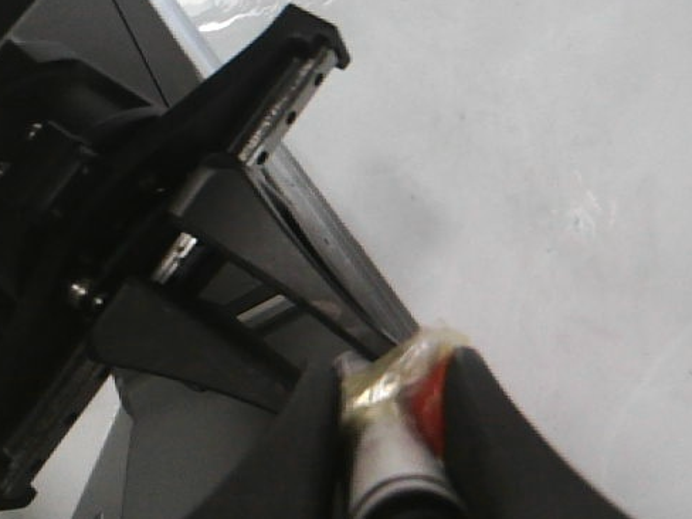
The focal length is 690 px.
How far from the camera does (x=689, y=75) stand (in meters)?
0.23

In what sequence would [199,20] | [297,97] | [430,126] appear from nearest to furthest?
[297,97], [430,126], [199,20]

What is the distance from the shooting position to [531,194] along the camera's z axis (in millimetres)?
268

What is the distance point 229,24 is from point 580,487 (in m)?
0.46

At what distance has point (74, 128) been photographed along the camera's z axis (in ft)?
0.60

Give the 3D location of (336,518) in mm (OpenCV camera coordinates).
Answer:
(-1, 25, 70)

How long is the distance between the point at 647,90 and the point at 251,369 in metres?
0.17

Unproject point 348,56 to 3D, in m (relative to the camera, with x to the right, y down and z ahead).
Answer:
(0.001, -0.063, 0.211)

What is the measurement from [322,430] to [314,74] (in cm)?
13.2

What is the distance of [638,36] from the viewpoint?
24.4cm

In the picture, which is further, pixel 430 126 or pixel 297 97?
pixel 430 126

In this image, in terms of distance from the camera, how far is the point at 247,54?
0.19m

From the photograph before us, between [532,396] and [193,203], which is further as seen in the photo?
[532,396]

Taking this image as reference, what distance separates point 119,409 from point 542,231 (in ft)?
0.98

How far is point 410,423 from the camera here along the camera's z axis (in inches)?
3.65

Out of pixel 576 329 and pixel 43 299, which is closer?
pixel 43 299

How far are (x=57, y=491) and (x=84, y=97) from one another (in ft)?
1.05

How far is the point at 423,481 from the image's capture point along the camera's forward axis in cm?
8.0

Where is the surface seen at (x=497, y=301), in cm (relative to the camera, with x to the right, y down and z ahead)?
(6.0, 1.7, 27.3)

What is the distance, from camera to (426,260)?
30.5cm

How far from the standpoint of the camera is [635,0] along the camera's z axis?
247 millimetres

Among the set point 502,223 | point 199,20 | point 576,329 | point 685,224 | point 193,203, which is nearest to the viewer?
point 193,203

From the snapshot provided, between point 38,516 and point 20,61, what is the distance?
1.070ft
